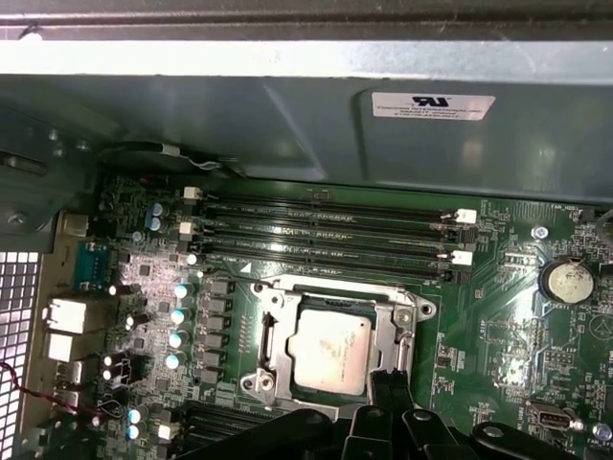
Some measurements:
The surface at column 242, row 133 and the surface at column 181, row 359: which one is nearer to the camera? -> surface at column 242, row 133
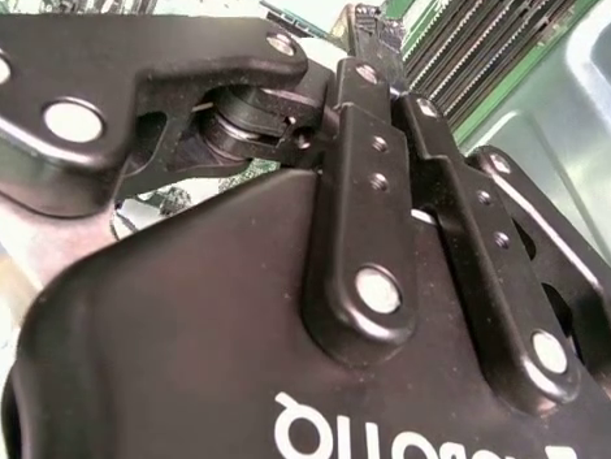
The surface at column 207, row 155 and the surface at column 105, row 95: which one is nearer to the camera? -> surface at column 105, row 95
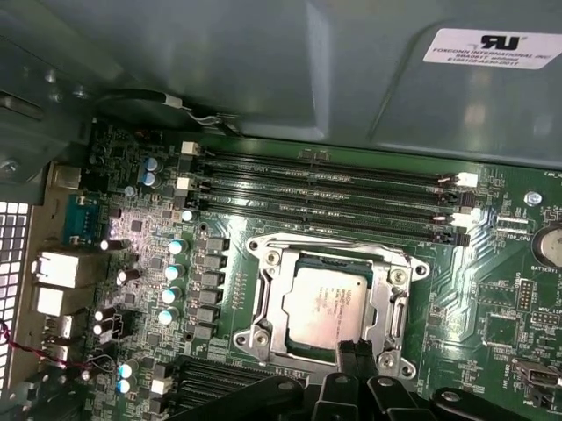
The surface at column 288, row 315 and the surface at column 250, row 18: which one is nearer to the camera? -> surface at column 250, row 18
